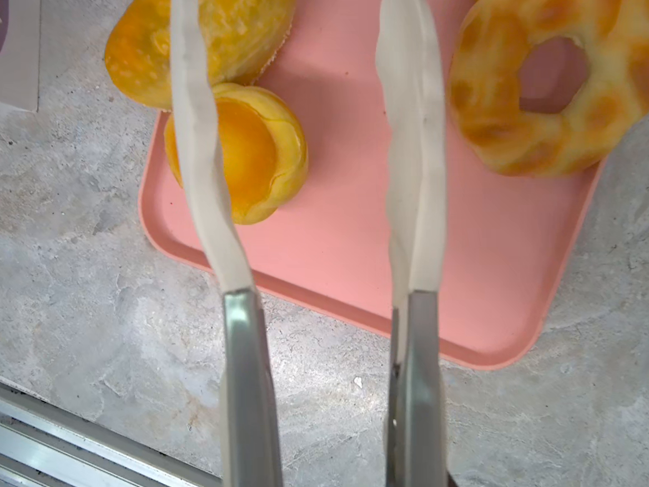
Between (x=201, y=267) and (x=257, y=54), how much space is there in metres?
0.127

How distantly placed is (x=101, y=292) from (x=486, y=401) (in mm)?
278

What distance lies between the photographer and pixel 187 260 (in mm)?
251

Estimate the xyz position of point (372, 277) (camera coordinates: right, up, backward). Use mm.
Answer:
(32, -22, -244)

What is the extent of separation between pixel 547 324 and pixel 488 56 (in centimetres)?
15.6

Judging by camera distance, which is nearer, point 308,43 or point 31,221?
point 308,43

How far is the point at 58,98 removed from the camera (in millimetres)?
274

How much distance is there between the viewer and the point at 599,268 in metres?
0.229

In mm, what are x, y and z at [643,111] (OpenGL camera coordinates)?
(164, 63, -191)

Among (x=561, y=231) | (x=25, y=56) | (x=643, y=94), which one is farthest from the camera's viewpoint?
(x=25, y=56)

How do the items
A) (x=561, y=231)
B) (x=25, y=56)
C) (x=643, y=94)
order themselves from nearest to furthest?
(x=643, y=94), (x=561, y=231), (x=25, y=56)

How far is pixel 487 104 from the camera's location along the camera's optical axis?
0.666ft

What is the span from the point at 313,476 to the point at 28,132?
11.97 inches

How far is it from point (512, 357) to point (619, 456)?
0.100 meters

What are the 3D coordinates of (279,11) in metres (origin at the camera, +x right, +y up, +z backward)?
(-0.024, 0.116, -0.213)

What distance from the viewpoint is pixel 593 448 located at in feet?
0.758

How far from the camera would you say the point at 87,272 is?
0.275 meters

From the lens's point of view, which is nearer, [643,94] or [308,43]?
[643,94]

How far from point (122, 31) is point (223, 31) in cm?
4.9

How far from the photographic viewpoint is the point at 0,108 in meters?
0.265

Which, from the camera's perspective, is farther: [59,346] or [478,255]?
[59,346]

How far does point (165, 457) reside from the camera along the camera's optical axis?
0.905 feet

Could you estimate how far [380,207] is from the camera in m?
0.242
